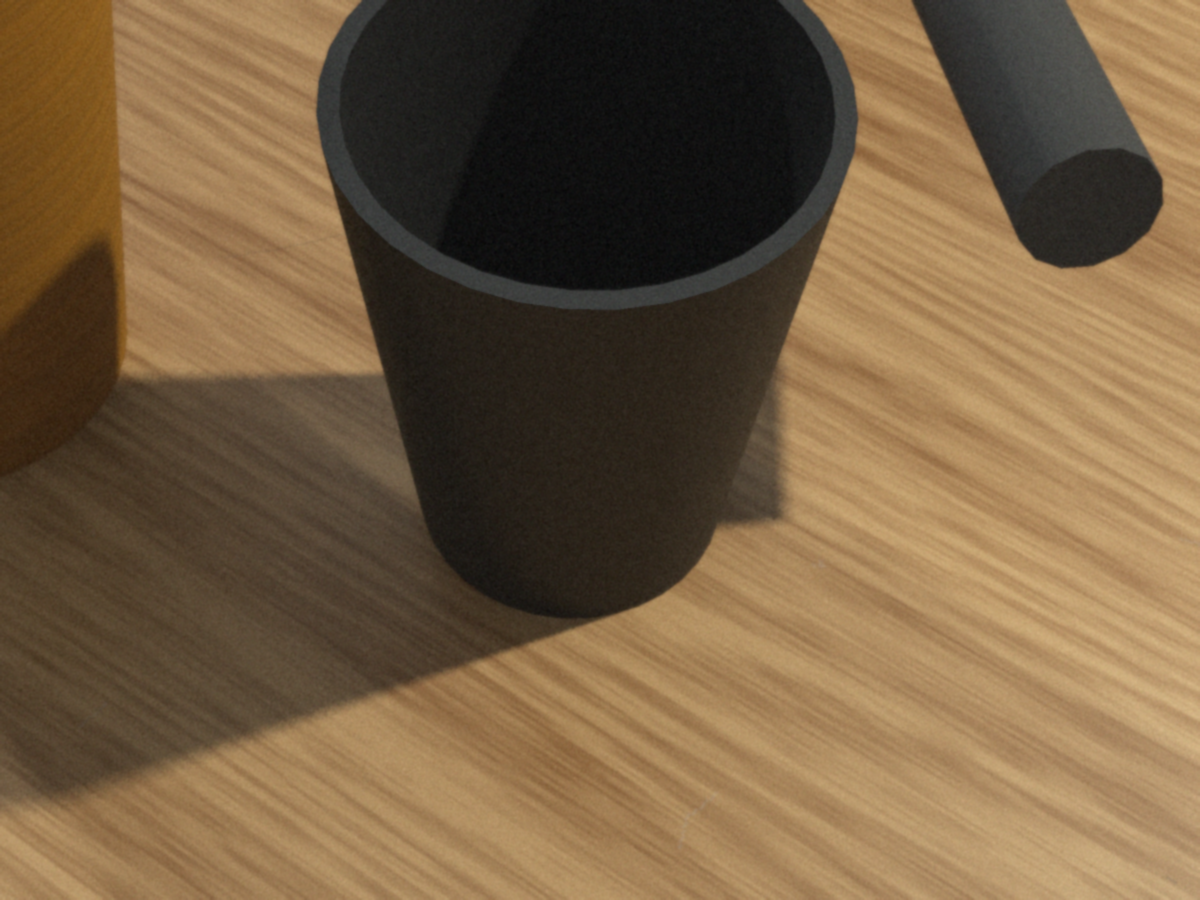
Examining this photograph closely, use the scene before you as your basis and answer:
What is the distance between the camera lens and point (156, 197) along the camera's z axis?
1.290ft

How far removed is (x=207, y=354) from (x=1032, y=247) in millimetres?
144

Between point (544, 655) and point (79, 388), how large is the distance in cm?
8.8

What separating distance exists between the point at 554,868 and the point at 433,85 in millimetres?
116

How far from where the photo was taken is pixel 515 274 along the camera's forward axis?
349 mm

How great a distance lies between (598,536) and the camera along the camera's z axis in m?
0.319

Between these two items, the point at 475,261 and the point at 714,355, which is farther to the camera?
the point at 475,261

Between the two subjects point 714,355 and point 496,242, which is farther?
point 496,242

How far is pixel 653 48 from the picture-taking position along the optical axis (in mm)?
316

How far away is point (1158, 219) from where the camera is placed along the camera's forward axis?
0.399 m

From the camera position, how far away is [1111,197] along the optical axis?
0.311 meters

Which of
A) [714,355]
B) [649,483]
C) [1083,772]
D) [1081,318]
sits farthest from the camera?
[1081,318]

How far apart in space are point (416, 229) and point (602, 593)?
0.208ft

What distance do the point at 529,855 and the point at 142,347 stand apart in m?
0.116

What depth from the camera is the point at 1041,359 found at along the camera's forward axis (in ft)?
1.242

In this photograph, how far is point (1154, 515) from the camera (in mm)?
360

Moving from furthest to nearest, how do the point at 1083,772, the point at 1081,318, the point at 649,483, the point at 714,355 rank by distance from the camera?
1. the point at 1081,318
2. the point at 1083,772
3. the point at 649,483
4. the point at 714,355

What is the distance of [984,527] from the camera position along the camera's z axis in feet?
1.173

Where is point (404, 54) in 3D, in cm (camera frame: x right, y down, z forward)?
(-2.7, -5.6, 30.3)

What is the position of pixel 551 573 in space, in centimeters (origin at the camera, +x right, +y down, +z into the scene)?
(-0.7, 1.9, 33.0)

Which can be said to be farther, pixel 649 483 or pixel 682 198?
pixel 682 198

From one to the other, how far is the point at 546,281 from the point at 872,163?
8.3cm

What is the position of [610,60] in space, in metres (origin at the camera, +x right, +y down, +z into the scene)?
(0.002, -0.058, 0.320)
